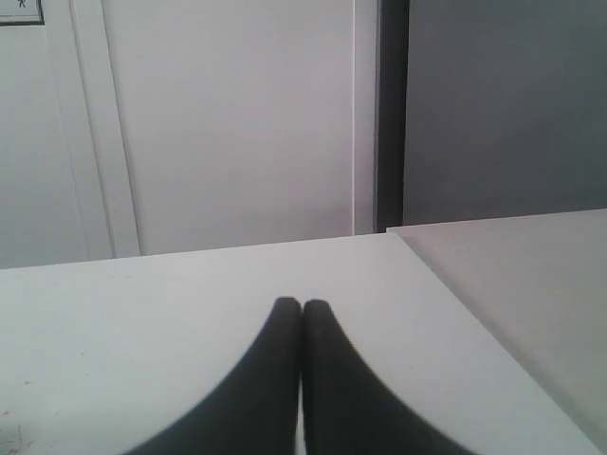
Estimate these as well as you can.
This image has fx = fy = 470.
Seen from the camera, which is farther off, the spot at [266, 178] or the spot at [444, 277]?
The spot at [266, 178]

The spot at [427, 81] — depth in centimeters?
101.5 cm

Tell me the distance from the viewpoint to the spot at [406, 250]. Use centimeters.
74.9 cm

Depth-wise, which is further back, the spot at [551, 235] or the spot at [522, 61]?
The spot at [522, 61]

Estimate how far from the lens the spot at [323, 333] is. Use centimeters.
9.1 cm

